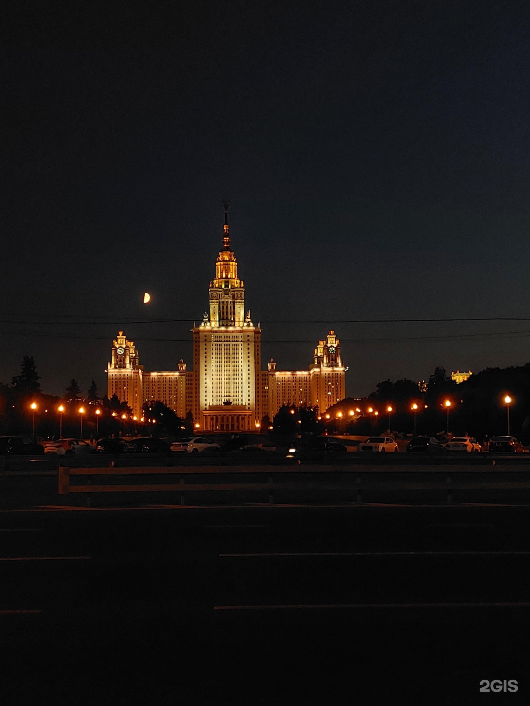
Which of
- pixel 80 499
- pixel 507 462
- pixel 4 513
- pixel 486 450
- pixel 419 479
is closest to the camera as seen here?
pixel 4 513

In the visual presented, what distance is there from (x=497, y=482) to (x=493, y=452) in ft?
103

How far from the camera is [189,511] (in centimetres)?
2144

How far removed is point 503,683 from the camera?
697 cm

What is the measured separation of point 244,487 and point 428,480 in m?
14.7

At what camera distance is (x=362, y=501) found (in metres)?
24.2

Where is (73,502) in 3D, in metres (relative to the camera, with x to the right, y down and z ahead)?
(-6.42, 5.01, 24.67)

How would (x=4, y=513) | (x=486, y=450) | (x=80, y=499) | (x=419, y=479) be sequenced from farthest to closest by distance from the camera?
(x=486, y=450)
(x=419, y=479)
(x=80, y=499)
(x=4, y=513)

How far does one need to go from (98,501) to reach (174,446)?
127 feet

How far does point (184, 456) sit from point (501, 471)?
26870mm

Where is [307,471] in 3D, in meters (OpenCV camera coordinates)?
(1.41, 3.92, 24.22)

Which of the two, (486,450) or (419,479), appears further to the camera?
(486,450)

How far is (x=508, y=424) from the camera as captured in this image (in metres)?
67.8

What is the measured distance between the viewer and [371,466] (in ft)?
80.1

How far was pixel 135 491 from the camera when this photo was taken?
81.5 feet

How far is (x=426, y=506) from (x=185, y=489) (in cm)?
753

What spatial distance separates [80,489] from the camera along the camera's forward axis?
22125 millimetres

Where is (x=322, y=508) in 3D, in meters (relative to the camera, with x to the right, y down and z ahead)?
(1.74, 4.74, 22.39)

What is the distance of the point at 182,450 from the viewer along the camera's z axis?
2414 inches

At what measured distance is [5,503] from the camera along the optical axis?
24391 millimetres

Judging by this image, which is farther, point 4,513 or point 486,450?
point 486,450

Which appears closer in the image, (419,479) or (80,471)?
(80,471)

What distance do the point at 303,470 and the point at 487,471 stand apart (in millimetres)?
6026
